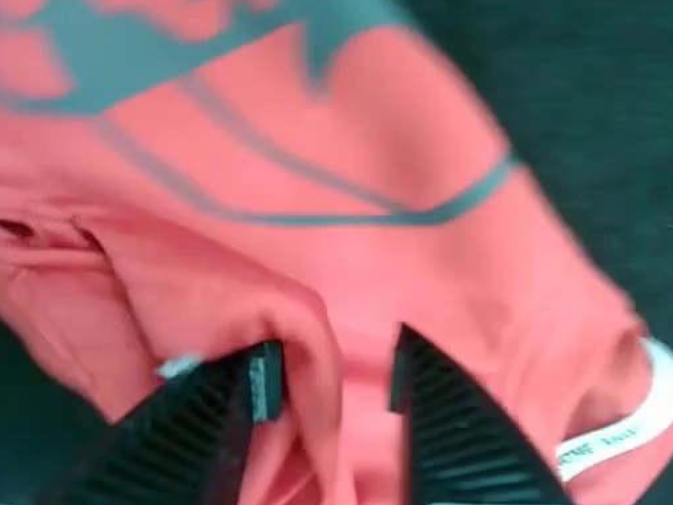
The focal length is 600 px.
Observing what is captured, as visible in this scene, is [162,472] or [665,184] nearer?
[162,472]

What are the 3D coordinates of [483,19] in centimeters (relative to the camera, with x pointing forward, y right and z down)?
(13.7, 3.3, -5.2)

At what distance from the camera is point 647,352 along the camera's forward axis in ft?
0.53

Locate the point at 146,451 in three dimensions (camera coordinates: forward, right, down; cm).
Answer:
(9.0, -2.9, 3.0)

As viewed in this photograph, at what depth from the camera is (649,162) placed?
148mm

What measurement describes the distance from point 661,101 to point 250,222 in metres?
0.10

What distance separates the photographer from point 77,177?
0.14 m

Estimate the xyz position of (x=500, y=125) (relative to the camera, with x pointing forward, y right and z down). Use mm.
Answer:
(145, 39, -30)

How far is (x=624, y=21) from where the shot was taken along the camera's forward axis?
0.448ft

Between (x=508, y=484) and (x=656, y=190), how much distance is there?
0.10m

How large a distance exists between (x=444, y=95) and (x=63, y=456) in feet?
0.47

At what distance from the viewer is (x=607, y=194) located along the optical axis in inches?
5.90

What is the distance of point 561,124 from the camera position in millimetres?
144

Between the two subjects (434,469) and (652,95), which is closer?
(434,469)

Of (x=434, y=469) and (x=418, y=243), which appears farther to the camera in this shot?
(x=418, y=243)

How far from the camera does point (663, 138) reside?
0.478 feet

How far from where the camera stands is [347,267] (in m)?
0.15

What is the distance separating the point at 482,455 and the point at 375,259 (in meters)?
0.06

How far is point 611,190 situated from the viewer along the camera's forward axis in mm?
150
